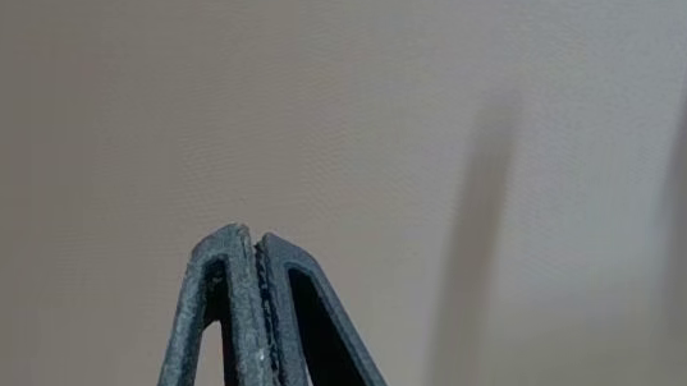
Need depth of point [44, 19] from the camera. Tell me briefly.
It's roughly 42.0 cm from the lens.

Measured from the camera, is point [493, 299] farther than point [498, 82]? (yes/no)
yes

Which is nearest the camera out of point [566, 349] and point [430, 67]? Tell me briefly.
Point [430, 67] is nearer.

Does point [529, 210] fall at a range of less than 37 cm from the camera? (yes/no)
no

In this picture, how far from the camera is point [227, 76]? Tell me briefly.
45.9 cm, roughly.

